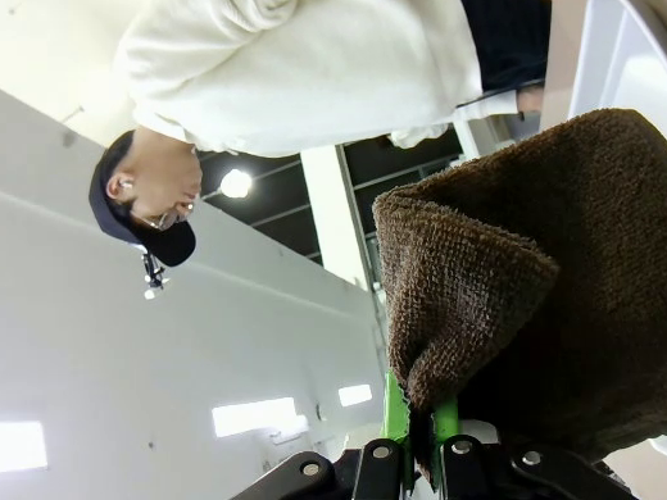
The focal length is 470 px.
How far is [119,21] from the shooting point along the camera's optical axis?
9.314 ft

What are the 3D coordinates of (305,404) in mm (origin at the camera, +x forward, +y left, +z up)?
(3737, 227, -1281)

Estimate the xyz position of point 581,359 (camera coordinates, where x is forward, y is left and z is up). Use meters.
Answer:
(0.119, -0.071, -0.031)

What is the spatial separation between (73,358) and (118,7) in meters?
2.387

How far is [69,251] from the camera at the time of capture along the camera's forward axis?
1911 millimetres

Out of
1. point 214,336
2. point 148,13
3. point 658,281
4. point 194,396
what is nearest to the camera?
point 658,281

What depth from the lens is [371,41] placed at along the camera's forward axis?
2.053ft

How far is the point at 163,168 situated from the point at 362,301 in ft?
18.089

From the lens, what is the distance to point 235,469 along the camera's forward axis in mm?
2569

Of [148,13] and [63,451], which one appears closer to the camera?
[148,13]

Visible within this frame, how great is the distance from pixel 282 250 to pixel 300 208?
2630mm

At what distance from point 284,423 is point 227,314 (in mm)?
934

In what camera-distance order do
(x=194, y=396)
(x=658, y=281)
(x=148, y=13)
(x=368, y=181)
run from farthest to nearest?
(x=368, y=181), (x=194, y=396), (x=148, y=13), (x=658, y=281)

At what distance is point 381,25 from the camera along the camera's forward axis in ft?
1.998

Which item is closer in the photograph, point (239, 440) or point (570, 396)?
point (570, 396)

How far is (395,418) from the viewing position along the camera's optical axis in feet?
0.383

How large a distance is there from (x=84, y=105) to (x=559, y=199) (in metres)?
4.200

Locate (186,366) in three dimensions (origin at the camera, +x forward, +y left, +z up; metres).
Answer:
(2.513, 0.833, -0.657)

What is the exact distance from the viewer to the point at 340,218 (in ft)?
22.209

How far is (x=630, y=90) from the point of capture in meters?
0.312

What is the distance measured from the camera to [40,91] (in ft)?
10.293

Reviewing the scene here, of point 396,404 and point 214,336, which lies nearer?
point 396,404
